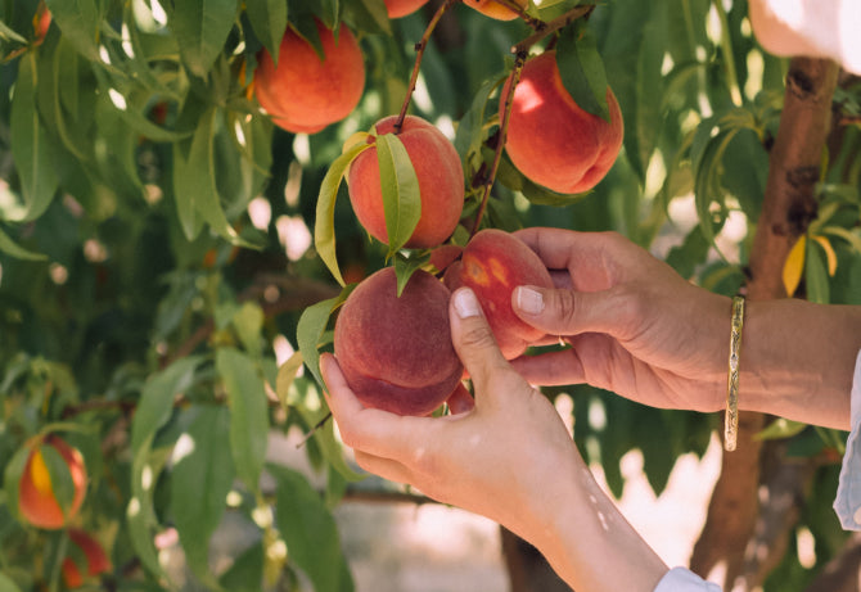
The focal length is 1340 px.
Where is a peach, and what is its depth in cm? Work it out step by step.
Location: (397, 343)
Opposite edges: (381, 270), (415, 415)
Size in the image = √((415 - 381)² + (415 - 270)²) = 149 px
Physical size ≈ 6.1 cm
Distance from the camera = focal length · physical size / size in the image = 1340 · 6.1 / 149 = 54.9 cm
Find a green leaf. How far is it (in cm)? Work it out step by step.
Location: (202, 486)
Opposite edges: (194, 573), (208, 407)
Size in the image = √((208 - 194)² + (573 - 407)²) = 167 px
Physical size ≈ 9.0 cm
Distance from the camera = focal length · physical size / size in the image = 1340 · 9.0 / 167 = 72.2 cm
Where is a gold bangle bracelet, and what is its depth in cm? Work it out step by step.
Location: (734, 376)
Opposite edges: (729, 451), (738, 296)
Size in the image = √((738 - 729)² + (451 - 296)²) = 155 px
Physical size ≈ 7.7 cm
Distance from the camera = focal length · physical size / size in the image = 1340 · 7.7 / 155 = 66.6 cm
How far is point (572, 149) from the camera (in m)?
0.604
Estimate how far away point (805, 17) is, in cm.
47.0
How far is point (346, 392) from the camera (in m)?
0.566
